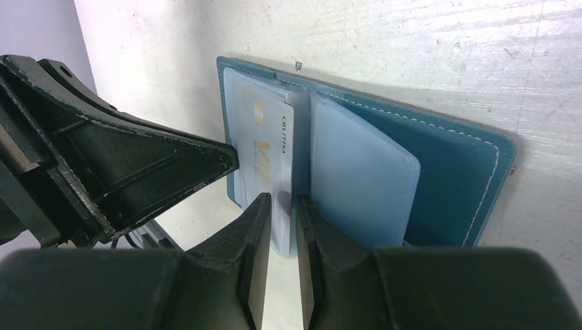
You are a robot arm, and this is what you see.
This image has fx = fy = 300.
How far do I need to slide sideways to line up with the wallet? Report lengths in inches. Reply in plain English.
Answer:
Approximately 2.3 in right.
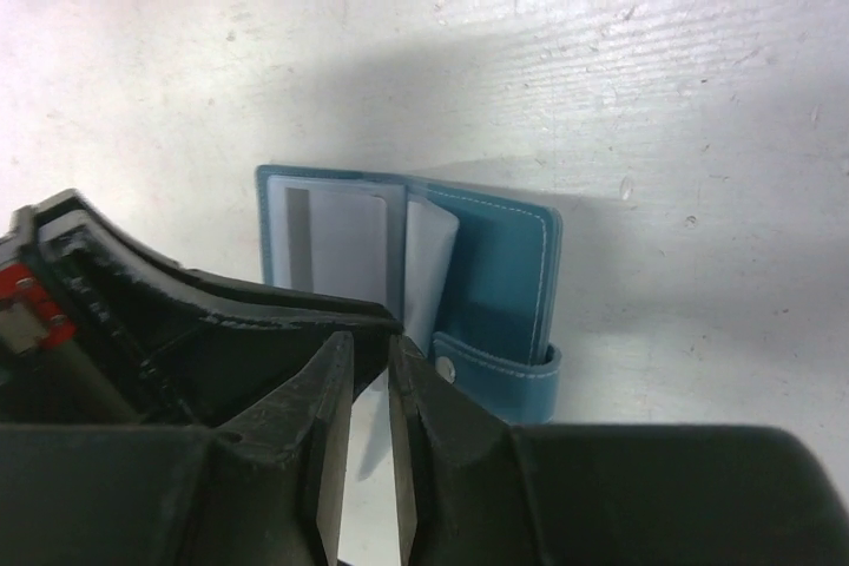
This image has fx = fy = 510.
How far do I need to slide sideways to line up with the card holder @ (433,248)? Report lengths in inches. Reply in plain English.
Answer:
Approximately 0.9 in right.
